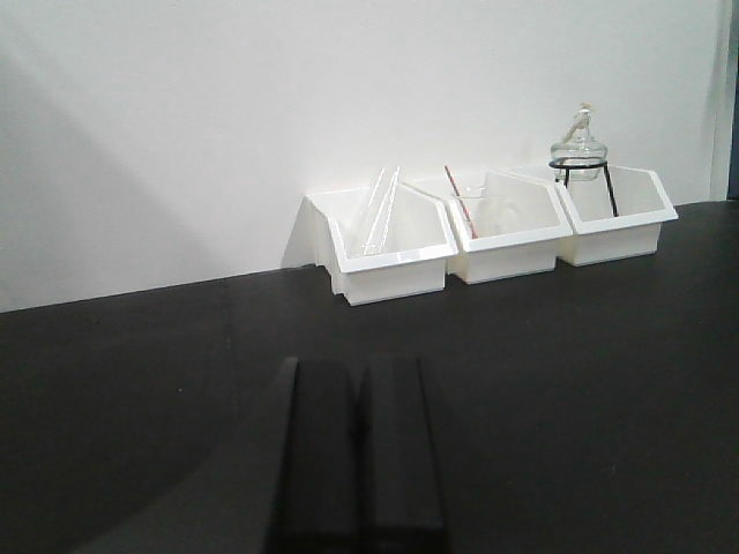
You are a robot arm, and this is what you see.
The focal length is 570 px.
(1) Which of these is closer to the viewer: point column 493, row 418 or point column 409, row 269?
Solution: Point column 493, row 418.
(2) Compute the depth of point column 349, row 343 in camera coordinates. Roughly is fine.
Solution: About 61 centimetres.
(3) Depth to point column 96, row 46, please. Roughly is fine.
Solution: About 75 centimetres.
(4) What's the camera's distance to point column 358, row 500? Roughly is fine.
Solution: About 8 centimetres.
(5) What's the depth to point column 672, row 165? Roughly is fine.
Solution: About 102 centimetres.
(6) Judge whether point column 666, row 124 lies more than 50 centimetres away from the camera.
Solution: Yes.
